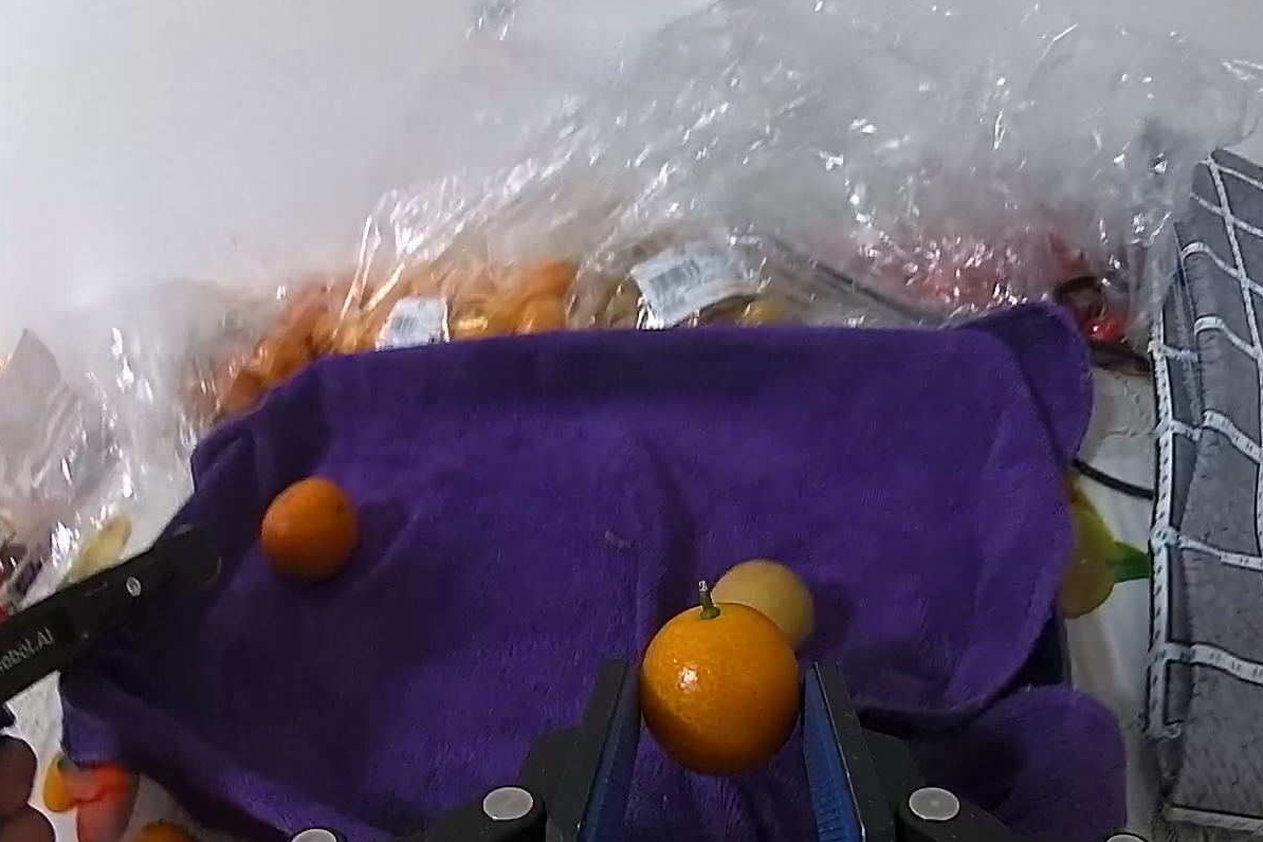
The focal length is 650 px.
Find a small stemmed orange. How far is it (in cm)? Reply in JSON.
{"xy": [721, 690], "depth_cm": 10.8}
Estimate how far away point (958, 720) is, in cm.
13.2
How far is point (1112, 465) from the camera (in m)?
0.210
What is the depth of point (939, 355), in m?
0.214
